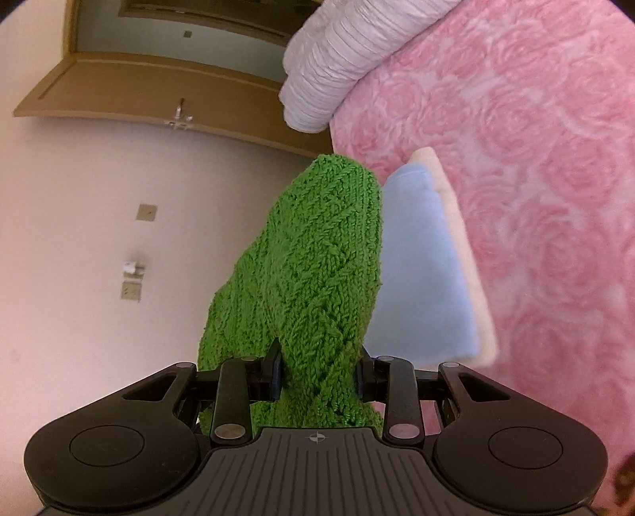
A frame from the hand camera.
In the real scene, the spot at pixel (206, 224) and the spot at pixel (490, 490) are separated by 1.342 meters, point to point.
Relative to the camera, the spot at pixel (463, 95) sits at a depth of 0.352 meters.
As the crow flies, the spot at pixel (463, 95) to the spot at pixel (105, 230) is 1.223 meters.
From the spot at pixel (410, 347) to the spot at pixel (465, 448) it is 0.276 meters.
